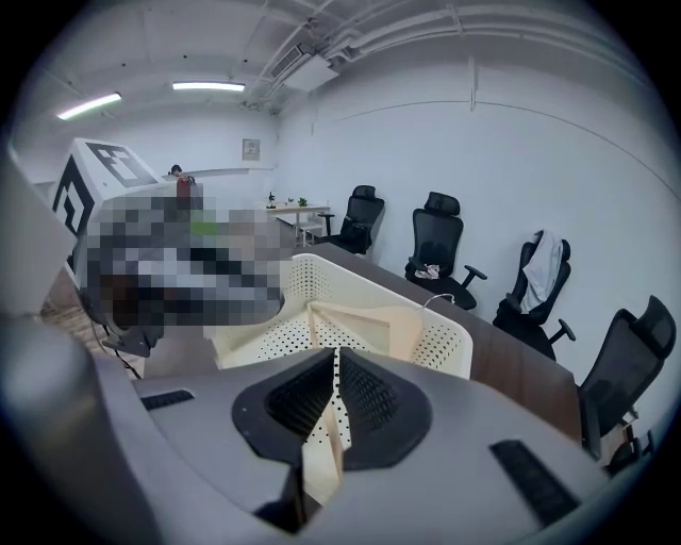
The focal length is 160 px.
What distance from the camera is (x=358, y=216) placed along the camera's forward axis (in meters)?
1.997

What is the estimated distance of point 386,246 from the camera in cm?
202.8

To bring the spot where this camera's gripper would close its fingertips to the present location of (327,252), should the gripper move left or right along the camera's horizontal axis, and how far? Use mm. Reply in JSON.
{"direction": "left", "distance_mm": 61}

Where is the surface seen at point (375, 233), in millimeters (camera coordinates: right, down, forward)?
(456, -491, 2115)

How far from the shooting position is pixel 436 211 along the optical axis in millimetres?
1324

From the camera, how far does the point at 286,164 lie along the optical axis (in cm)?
335.5

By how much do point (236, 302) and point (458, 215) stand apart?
5.862 ft

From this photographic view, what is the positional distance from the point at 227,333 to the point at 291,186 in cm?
386.2

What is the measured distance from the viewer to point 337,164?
2.248m

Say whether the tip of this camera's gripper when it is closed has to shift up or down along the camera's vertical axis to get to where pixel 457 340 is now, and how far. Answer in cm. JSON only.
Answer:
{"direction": "down", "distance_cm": 5.0}

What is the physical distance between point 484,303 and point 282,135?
516.2 centimetres

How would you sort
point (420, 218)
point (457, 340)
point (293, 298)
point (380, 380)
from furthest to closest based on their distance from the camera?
point (420, 218), point (293, 298), point (457, 340), point (380, 380)

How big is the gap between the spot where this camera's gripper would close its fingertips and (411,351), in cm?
10.8

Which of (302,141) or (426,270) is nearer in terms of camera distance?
(426,270)

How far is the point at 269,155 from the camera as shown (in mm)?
3592

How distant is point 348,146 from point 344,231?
131.1cm

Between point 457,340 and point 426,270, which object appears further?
point 426,270

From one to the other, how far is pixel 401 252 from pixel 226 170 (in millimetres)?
4372

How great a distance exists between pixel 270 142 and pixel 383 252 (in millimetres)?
4217

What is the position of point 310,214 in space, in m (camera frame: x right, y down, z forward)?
(-0.611, -1.092, 3.035)

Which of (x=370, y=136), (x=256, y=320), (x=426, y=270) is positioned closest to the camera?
(x=256, y=320)

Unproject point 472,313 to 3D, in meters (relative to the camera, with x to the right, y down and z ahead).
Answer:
(1.364, 0.451, 1.364)

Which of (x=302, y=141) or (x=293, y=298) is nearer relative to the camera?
(x=293, y=298)

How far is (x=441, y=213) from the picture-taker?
1324 millimetres

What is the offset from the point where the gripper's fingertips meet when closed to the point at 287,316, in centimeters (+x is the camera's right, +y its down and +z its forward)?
(-12.2, 6.0, 26.4)

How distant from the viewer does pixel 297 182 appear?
3167 millimetres

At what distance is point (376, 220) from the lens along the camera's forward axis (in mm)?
2048
